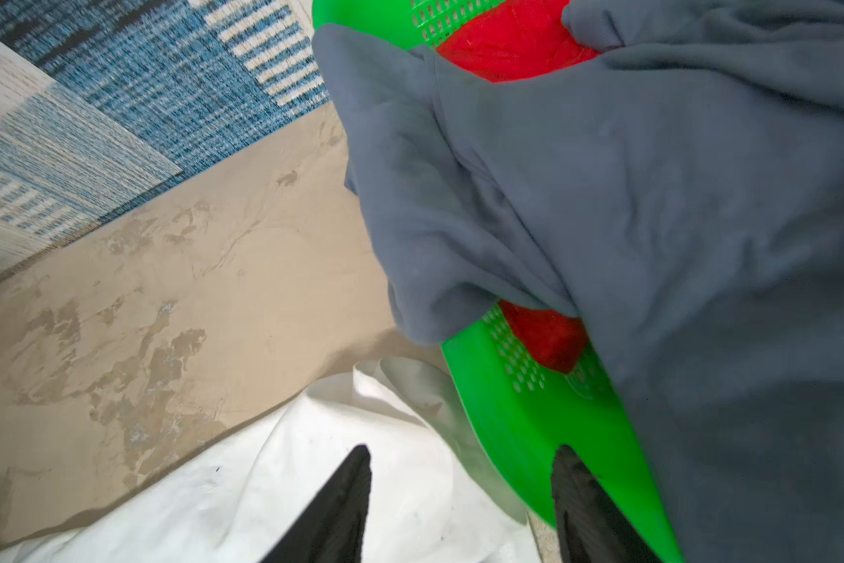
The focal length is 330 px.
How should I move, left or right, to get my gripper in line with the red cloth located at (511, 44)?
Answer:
Right for the red cloth located at (511, 44).
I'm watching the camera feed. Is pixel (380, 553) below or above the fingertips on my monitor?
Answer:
In the picture, pixel (380, 553) is below the fingertips.
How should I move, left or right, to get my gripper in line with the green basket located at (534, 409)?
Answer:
Right for the green basket located at (534, 409).
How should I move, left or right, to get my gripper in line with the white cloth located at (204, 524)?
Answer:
Left for the white cloth located at (204, 524).
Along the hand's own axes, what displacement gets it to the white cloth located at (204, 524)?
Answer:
Go 17.4 cm to the left, 14.9 cm down and 7.2 cm forward.
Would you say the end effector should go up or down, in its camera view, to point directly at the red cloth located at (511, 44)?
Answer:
Direction: up.
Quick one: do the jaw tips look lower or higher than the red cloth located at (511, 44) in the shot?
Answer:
In the shot, the jaw tips appear lower than the red cloth located at (511, 44).
